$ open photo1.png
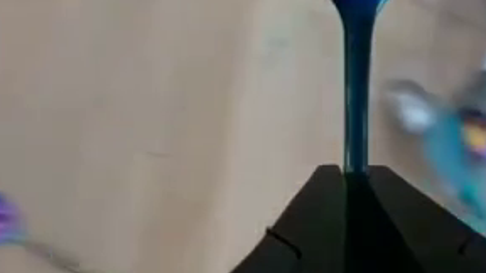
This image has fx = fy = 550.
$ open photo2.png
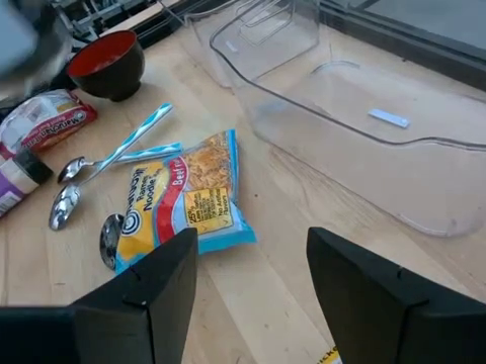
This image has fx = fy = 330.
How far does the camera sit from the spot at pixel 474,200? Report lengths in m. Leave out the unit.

0.251

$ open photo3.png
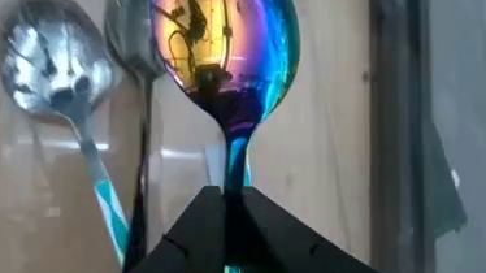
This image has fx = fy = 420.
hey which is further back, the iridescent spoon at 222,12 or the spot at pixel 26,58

spot at pixel 26,58

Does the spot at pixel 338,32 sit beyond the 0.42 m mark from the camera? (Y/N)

N

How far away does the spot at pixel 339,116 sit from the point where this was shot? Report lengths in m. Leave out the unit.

0.212

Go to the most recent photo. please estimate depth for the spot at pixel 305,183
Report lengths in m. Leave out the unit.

0.202

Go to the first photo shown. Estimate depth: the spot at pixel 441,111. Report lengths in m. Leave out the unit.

0.434

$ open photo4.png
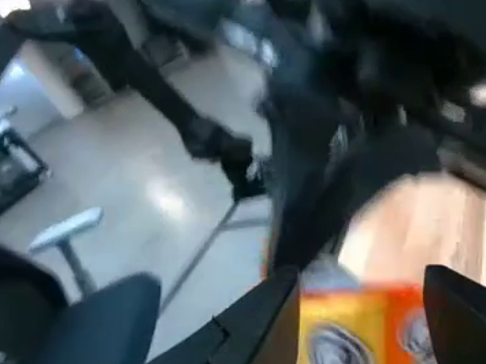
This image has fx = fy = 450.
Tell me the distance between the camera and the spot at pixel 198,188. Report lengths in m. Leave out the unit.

3.727

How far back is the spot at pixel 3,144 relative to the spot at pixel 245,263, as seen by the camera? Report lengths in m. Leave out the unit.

3.111

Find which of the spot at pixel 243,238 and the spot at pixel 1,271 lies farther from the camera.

spot at pixel 243,238

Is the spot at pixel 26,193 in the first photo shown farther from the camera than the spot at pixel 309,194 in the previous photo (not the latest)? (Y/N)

Y

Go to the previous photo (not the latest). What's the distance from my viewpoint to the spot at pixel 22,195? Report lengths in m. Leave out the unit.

0.157

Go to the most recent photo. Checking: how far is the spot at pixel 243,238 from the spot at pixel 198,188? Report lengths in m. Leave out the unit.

1.190

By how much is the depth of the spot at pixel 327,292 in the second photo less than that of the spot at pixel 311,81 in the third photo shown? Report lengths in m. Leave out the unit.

0.116

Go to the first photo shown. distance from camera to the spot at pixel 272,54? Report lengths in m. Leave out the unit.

0.419

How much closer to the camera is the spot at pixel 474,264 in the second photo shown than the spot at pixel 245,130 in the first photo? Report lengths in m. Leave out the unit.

0.173

